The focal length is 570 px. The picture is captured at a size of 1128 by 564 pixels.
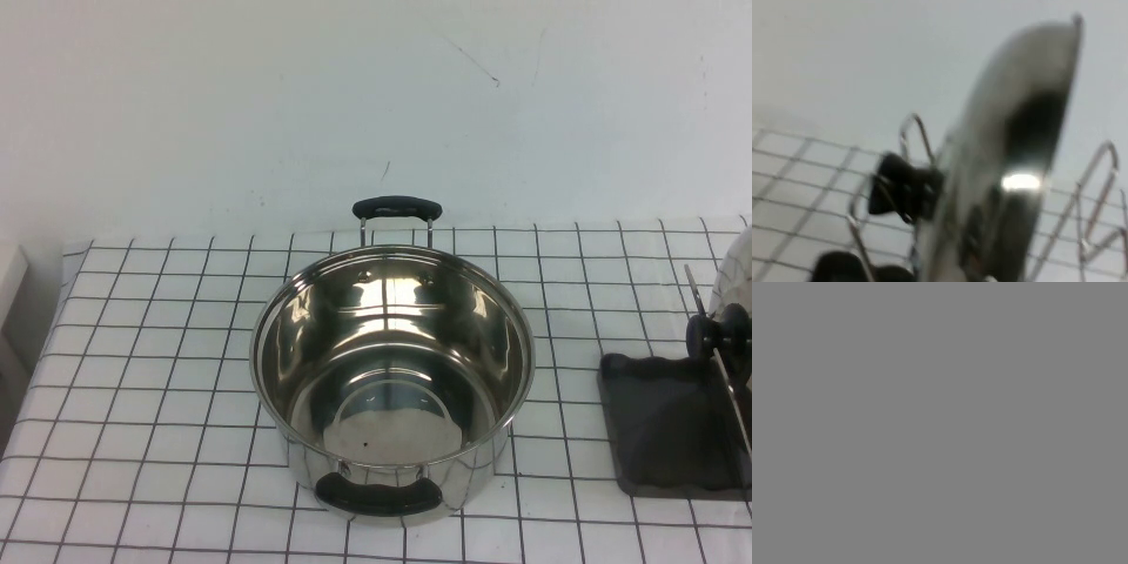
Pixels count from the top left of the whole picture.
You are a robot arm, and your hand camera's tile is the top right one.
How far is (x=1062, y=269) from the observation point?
545 mm

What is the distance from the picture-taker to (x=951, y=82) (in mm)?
577

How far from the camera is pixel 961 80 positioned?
57.6 centimetres

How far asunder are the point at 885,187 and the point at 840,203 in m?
0.248

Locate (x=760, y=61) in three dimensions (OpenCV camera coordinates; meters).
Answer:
(-0.180, -0.079, 0.591)

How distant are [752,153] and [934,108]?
19.6 cm

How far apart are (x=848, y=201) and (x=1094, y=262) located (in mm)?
250

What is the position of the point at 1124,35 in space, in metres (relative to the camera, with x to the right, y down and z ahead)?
(0.167, -0.095, 0.531)

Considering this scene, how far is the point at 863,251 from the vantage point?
50.2 centimetres

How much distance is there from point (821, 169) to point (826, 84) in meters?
0.088

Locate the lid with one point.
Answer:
[999, 217]

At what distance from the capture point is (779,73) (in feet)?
1.953

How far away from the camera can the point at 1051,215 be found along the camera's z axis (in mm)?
621

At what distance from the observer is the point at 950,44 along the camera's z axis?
556 millimetres

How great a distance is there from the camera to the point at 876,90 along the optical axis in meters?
0.592
